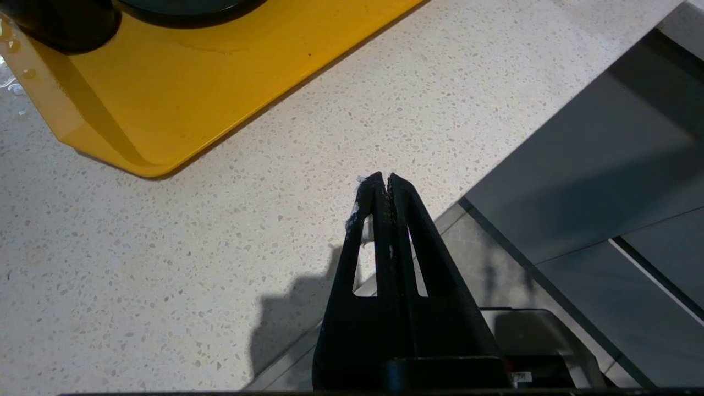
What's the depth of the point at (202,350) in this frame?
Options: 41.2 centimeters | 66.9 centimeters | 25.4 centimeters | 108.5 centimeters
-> 25.4 centimeters
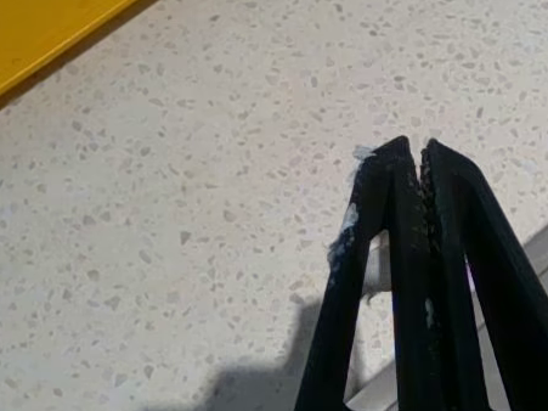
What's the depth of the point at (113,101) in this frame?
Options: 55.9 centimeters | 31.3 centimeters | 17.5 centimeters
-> 31.3 centimeters
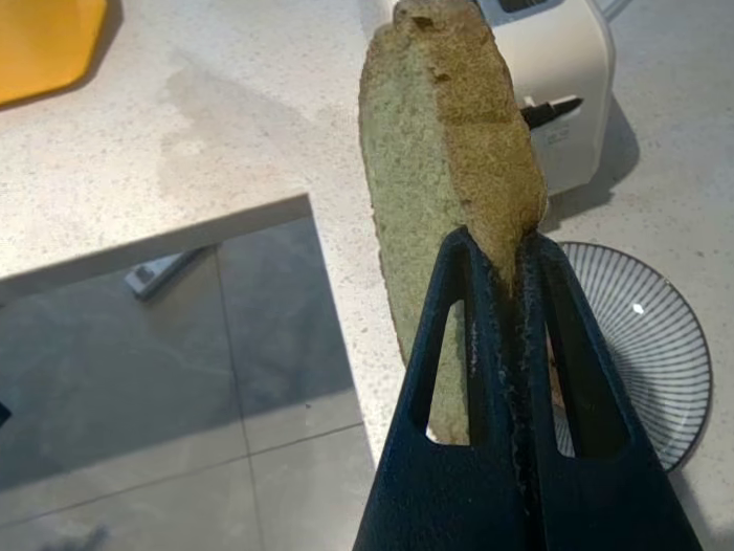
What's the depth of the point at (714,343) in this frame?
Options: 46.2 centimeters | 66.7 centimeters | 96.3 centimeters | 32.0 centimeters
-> 46.2 centimeters
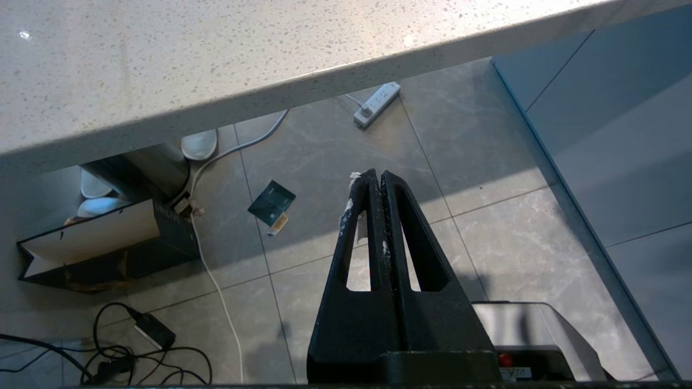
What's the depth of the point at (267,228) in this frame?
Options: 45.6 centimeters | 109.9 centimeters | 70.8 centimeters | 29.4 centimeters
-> 109.9 centimeters
